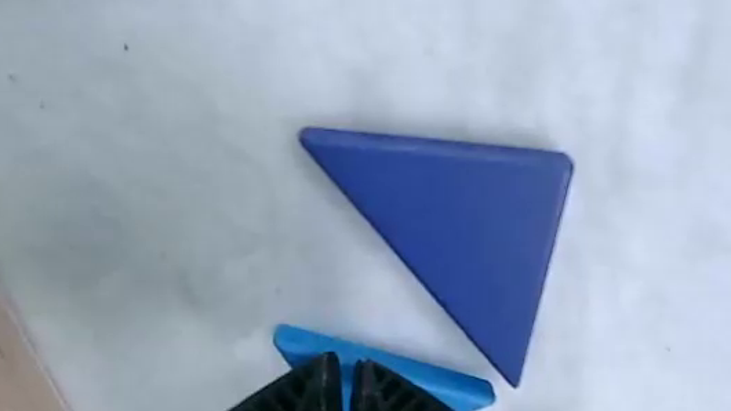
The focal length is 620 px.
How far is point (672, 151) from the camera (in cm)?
10.7
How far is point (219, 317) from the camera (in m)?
0.128
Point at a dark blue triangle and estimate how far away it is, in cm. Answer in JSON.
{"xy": [459, 224], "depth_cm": 10.8}
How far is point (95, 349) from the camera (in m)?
0.134
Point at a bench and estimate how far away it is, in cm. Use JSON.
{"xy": [604, 37], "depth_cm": 9.9}
